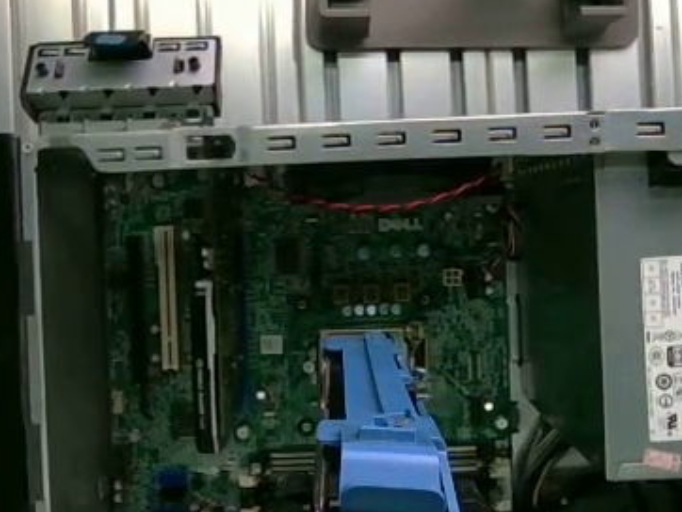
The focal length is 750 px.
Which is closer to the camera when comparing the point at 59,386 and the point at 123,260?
the point at 59,386

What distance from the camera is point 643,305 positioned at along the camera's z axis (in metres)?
0.314

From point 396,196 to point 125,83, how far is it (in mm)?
182

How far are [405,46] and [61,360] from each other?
0.888ft

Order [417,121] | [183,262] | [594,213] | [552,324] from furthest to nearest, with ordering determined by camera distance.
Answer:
[183,262] → [552,324] → [594,213] → [417,121]

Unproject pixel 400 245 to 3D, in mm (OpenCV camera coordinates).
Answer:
(35, -7, 446)

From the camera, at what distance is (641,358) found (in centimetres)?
31.5

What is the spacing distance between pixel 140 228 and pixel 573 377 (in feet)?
0.856

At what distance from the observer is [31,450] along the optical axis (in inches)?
12.06

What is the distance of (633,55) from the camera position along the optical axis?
1.522 feet

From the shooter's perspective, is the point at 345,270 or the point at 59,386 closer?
the point at 59,386

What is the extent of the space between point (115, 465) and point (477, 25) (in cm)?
35.0

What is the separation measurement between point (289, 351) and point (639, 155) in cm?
23.5

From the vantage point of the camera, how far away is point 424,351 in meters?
0.452

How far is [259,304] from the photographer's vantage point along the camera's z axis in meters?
0.454

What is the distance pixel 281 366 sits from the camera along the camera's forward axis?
1.496ft

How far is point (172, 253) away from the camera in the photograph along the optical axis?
0.441m

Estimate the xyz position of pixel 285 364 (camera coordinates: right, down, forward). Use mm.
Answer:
(-34, 65, 456)

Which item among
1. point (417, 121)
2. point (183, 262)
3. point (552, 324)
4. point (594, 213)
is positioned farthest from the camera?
point (183, 262)

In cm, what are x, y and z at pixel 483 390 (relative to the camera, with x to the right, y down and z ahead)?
(8.6, 8.1, 45.8)

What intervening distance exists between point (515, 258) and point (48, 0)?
1.098 ft

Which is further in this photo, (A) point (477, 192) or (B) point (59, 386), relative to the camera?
(A) point (477, 192)

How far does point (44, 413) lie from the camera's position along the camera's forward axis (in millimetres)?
308
